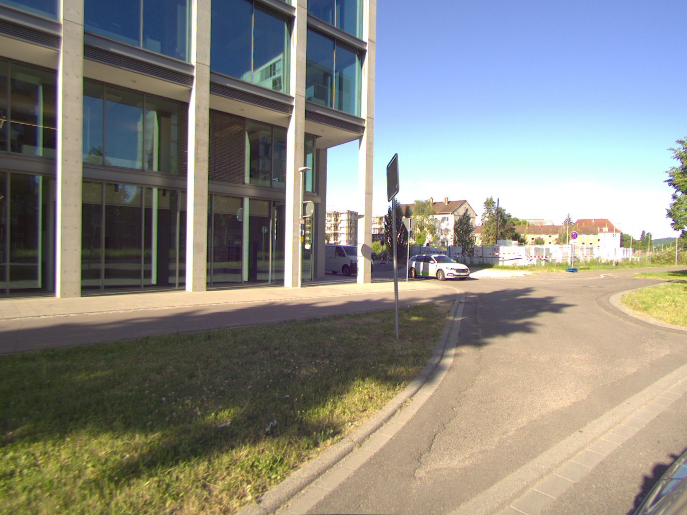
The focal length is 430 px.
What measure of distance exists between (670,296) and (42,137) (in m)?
21.3

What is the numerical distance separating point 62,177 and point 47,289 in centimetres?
482

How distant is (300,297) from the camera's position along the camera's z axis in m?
13.9

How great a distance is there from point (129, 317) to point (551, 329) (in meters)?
8.91

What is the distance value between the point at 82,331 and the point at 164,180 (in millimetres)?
8739

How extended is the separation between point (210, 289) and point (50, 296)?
16.3 feet

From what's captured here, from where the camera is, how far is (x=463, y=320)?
9408mm

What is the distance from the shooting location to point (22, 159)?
1271cm

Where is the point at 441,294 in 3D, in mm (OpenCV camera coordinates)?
(3665, 1314, 15869)

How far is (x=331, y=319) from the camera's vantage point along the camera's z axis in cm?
1029

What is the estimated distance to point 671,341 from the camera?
299 inches

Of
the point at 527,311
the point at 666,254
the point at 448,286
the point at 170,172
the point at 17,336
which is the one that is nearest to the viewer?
the point at 17,336

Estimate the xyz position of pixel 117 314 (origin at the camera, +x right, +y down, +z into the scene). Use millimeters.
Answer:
(-5078, 1234, 9651)

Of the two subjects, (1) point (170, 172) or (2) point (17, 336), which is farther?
(1) point (170, 172)

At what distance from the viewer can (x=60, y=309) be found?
32.5 feet

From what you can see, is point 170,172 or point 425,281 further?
point 425,281

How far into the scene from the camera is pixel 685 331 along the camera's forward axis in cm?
852

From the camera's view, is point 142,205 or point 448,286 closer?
point 142,205

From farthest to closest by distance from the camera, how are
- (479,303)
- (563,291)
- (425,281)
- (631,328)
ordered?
(425,281)
(563,291)
(479,303)
(631,328)

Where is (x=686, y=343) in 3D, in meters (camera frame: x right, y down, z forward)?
(6.04, 1.46, 7.47)

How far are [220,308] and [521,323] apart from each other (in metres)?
7.27

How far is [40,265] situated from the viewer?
1327 centimetres

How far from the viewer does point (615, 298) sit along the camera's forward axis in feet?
46.0
